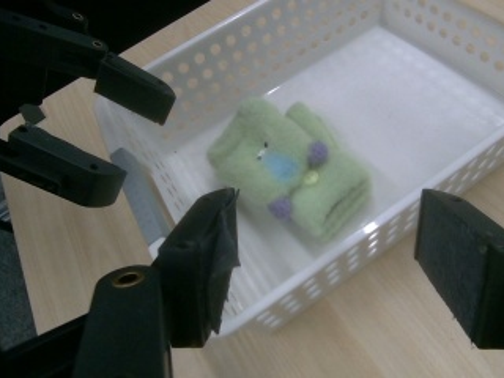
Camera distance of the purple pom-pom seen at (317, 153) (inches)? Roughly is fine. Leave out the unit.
9
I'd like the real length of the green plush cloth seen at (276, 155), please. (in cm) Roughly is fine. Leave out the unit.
11
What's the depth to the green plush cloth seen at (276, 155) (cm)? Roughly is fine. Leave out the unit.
24
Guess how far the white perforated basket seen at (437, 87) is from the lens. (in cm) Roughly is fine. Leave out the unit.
30
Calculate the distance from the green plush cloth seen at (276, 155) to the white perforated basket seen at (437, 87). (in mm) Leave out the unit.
166
